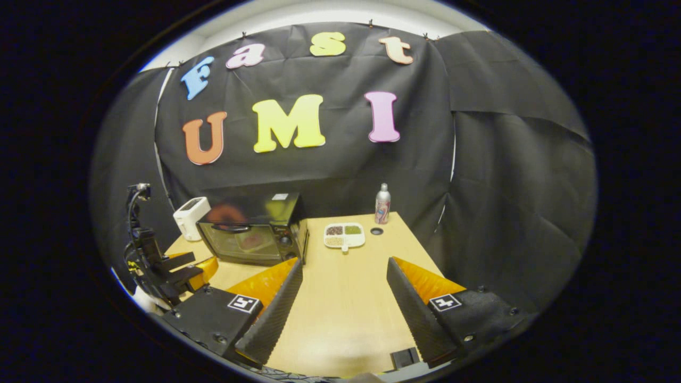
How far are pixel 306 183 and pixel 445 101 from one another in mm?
954

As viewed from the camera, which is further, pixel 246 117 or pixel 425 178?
pixel 425 178

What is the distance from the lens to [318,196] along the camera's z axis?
852 millimetres

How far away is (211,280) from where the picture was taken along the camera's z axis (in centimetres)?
37.6

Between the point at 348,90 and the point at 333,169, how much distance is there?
472 mm

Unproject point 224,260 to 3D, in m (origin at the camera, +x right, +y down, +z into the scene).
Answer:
(-0.434, 0.273, 0.471)

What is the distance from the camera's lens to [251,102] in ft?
2.130

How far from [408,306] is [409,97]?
3.140 ft

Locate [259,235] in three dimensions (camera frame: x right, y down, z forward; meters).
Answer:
(-0.231, 0.129, 0.428)

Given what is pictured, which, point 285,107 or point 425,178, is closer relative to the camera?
point 285,107

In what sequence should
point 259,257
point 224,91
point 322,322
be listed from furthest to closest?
point 224,91, point 259,257, point 322,322

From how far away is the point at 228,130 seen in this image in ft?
2.166

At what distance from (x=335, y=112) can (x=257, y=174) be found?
1.693 ft

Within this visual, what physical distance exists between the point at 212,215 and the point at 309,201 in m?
0.492

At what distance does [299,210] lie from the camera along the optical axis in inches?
22.56

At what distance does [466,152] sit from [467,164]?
0.247ft

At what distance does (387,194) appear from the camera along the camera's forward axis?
69.3 cm

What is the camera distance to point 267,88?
64.0cm

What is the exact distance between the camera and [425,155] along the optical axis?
819 millimetres

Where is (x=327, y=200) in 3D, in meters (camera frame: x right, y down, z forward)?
(-0.071, 0.030, 0.864)

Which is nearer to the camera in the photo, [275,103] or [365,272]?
[365,272]

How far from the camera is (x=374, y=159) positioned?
0.808 meters

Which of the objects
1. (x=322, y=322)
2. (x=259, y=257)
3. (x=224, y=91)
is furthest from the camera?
(x=224, y=91)
